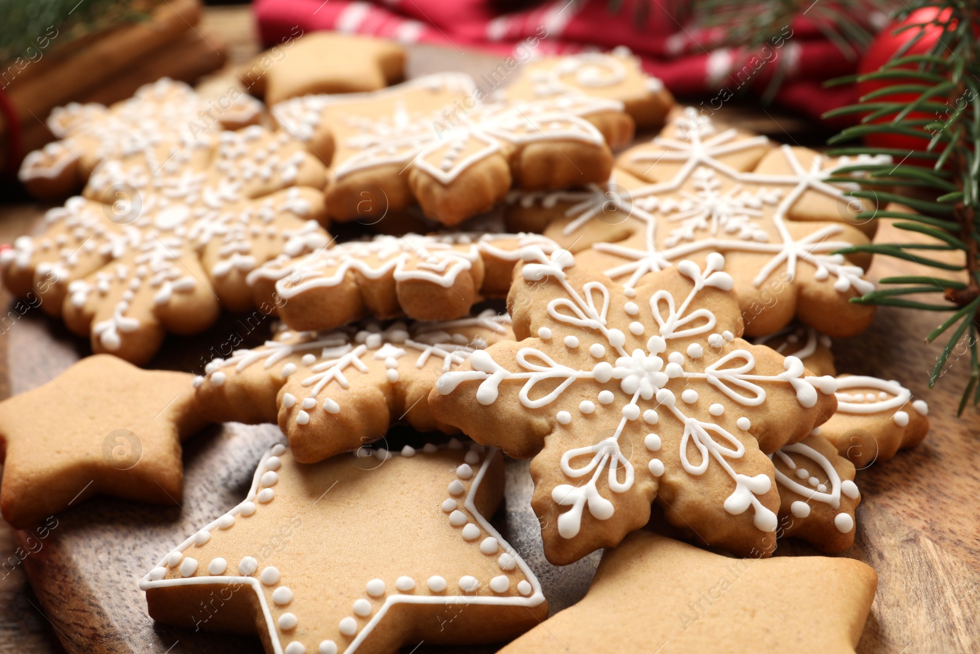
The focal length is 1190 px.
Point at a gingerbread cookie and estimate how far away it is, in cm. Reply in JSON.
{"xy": [635, 404], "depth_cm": 26.4}
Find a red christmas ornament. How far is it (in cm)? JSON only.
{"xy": [885, 56], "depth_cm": 37.5}
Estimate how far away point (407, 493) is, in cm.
27.3
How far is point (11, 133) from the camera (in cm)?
41.7
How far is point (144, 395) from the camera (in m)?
0.31
